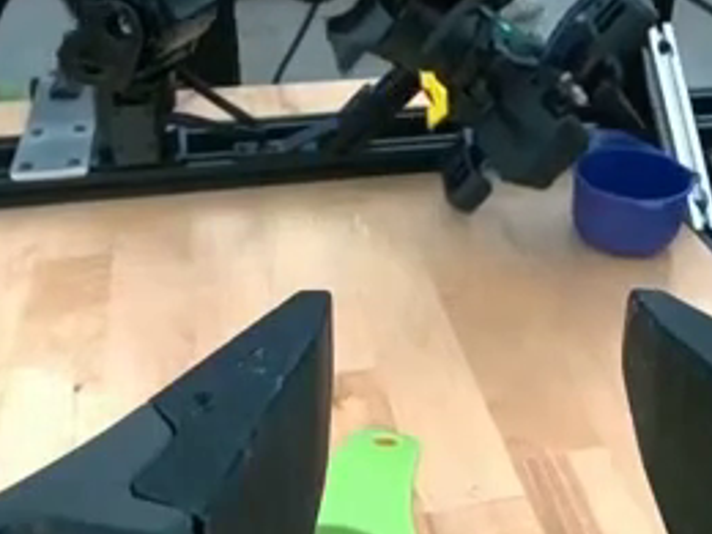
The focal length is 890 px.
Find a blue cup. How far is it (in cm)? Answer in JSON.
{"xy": [631, 182], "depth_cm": 59.8}
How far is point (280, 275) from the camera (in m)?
0.535
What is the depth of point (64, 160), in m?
0.604
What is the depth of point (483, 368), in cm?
46.7
